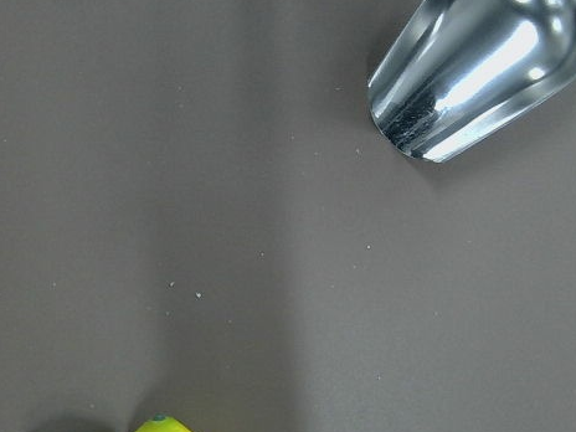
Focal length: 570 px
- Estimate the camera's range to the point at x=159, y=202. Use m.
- 0.389 m
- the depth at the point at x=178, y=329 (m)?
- 0.390 m
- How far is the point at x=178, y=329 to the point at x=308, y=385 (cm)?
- 9.5 cm
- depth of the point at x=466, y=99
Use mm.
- 342 mm
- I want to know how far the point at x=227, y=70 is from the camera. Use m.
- 0.380 m
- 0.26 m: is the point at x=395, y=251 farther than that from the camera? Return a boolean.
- true
